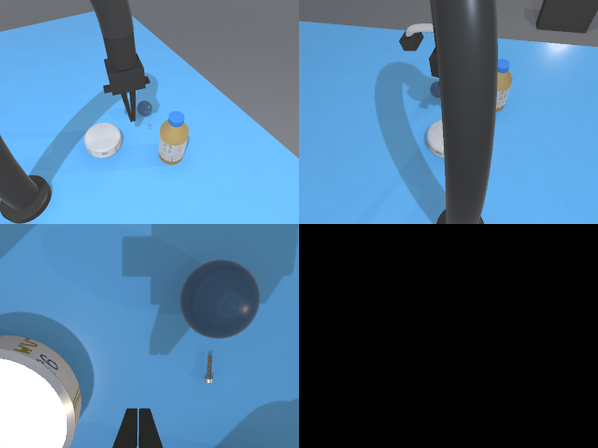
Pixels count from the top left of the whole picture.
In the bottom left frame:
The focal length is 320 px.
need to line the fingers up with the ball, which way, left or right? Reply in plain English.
Should be right.

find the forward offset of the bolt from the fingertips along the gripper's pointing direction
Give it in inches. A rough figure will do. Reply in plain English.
About 2 in along the axis.

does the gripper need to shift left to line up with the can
yes

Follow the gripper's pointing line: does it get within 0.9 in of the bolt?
no

